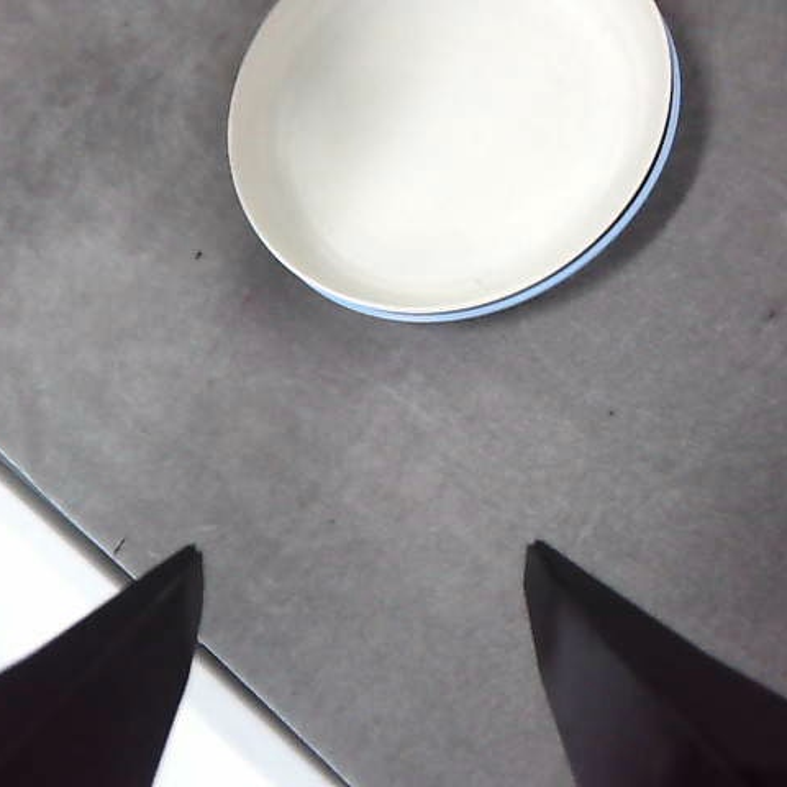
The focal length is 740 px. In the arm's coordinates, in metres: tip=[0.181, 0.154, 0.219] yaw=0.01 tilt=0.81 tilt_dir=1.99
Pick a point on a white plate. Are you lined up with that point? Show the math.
White plate: at (433, 151)
Where the gripper would land, going straight down: (546, 626)
Gap right in the image ≈ -0.033 m
Gap up in the image ≈ 0.219 m
Image right, in the arm's axes = (cos(yaw), sin(yaw)) = (cos(0.01), sin(0.01)) = (1.000, 0.010)
Image up, in the arm's axes = (-sin(yaw), cos(yaw)) = (-0.010, 1.000)
Move = gap right · image right + gap up · image up = -0.033 · (1.000, 0.010) + 0.219 · (-0.010, 1.000) = (-0.035, 0.219) m
Goal = tip + move = (0.181, 0.154) + (-0.035, 0.219) = (0.146, 0.373) m
Length of the move = √((-0.035)² + 0.219²) = 0.222 m
Lined up (within 0.02 m)? 0.222 ≥ 0.02, so no
